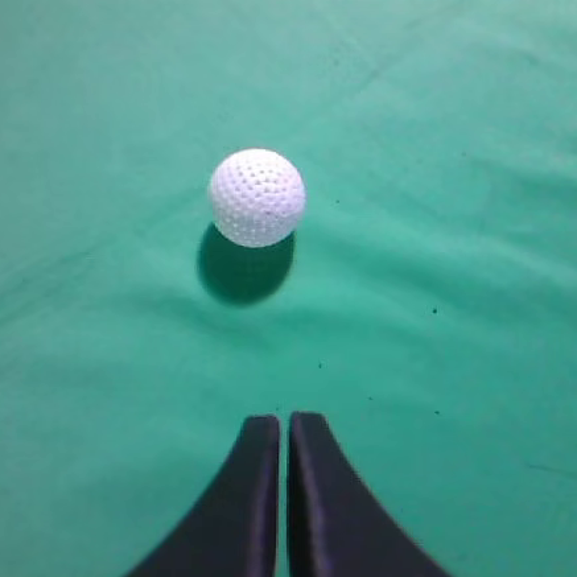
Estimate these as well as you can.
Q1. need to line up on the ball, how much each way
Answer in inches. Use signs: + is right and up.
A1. [-0.4, 0.8]

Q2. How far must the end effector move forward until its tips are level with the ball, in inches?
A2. 5.8

